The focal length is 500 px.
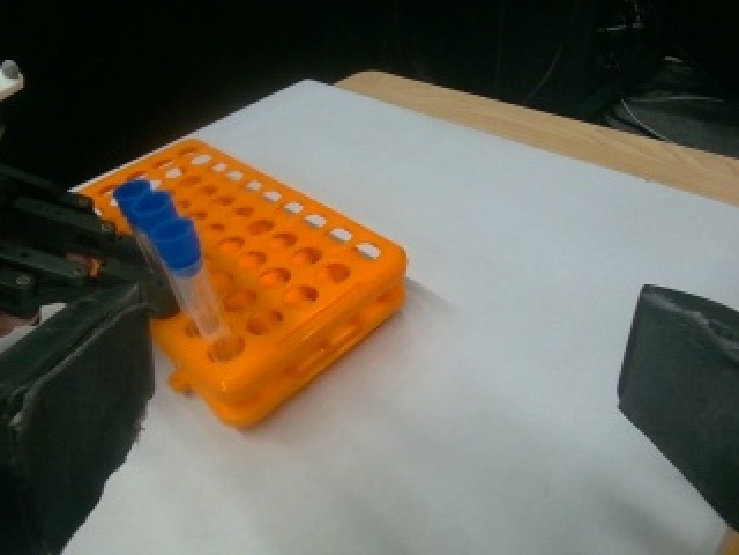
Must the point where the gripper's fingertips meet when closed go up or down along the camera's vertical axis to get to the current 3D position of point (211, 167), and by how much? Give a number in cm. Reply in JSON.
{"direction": "up", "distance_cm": 8.8}

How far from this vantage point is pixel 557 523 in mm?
207

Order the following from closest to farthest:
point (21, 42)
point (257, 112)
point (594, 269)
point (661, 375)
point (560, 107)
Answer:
1. point (661, 375)
2. point (594, 269)
3. point (257, 112)
4. point (21, 42)
5. point (560, 107)

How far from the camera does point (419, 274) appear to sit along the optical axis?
0.326 metres

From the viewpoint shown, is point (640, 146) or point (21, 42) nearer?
point (640, 146)

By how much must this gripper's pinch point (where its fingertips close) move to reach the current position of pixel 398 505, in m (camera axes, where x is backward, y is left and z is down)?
(-0.105, -0.011, 0.092)

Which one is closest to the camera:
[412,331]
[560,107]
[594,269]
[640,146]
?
[412,331]

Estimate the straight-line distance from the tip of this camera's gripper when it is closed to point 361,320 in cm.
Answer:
15.9

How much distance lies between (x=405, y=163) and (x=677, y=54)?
6.011ft

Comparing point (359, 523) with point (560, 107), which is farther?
point (560, 107)

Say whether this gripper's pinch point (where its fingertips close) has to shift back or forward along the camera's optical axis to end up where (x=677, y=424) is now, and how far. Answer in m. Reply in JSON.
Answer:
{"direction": "back", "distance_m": 0.034}

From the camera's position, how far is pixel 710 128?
1612 millimetres

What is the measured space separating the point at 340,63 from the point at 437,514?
1.540 meters

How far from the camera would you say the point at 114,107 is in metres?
0.993

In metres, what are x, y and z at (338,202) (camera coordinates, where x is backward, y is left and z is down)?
(-0.399, 0.026, -0.060)

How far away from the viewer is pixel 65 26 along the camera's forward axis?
86.4 centimetres

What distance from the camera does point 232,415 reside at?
0.760 feet

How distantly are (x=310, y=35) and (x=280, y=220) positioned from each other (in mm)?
1287

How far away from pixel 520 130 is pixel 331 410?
1.163 ft

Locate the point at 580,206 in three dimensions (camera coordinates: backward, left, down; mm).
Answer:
(-359, -146, -49)

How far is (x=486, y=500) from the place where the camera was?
8.49 inches

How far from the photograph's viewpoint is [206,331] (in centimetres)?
21.4

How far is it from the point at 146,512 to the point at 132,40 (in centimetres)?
102.8

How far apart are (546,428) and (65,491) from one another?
217mm

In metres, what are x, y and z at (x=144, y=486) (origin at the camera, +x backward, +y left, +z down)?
(-0.233, 0.108, 0.101)

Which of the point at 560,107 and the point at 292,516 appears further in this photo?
the point at 560,107

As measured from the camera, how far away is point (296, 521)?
21.6 cm
